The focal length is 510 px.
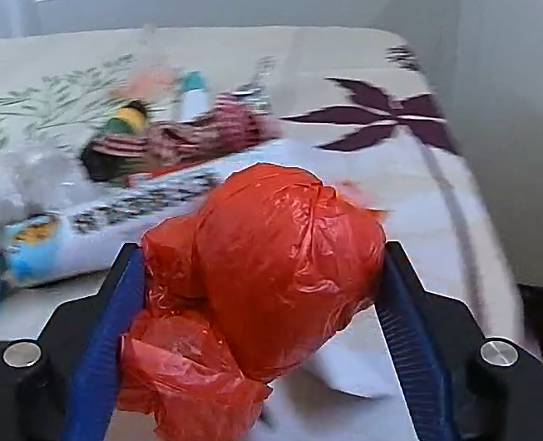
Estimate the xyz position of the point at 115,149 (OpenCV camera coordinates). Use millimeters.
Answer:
(-78, -34, 246)

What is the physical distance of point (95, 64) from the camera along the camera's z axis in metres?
0.436

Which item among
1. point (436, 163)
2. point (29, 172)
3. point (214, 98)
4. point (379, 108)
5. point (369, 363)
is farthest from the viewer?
point (214, 98)

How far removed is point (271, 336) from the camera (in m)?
0.107

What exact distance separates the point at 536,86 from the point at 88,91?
0.594 metres

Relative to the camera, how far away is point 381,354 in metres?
0.170

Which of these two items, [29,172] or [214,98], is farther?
[214,98]

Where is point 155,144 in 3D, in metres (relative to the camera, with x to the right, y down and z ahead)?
(-0.059, -0.038, 0.255)

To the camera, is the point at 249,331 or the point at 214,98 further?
the point at 214,98

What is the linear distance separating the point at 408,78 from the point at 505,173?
0.480 meters

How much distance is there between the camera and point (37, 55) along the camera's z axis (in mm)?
470

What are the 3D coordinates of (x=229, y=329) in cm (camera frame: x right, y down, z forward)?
(-0.9, 2.4, 10.9)

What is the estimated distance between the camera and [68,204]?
0.215m

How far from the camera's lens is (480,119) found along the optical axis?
0.821 m

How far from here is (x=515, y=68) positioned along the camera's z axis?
68.6 cm

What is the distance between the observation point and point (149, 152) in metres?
0.256

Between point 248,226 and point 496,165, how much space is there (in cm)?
78.9

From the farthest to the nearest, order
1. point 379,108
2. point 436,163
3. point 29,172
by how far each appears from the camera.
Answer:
point 379,108 > point 436,163 > point 29,172

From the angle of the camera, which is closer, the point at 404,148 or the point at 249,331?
the point at 249,331

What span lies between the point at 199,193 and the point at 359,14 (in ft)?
2.249

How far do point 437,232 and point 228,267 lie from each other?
14.2cm

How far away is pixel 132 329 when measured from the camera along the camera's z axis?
4.24 inches

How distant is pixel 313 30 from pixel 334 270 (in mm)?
449
